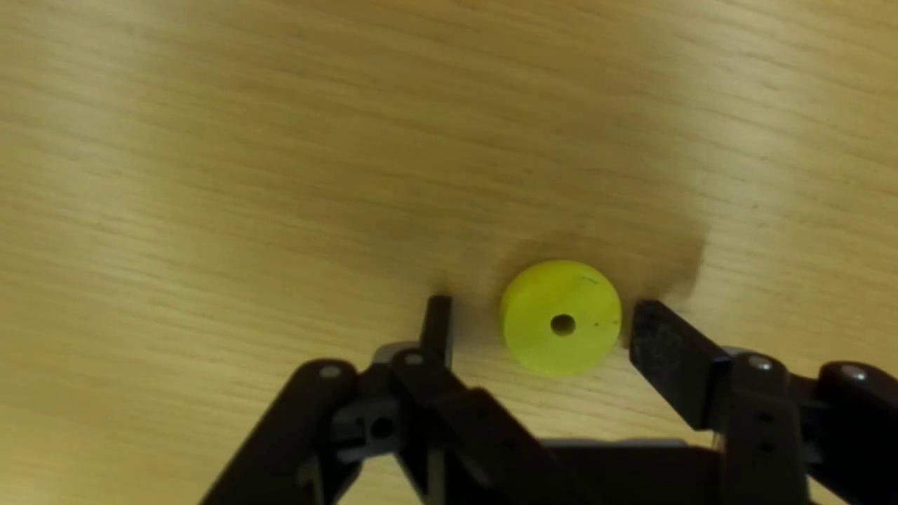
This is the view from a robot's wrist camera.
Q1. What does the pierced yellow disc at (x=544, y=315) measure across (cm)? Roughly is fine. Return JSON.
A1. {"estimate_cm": 4}

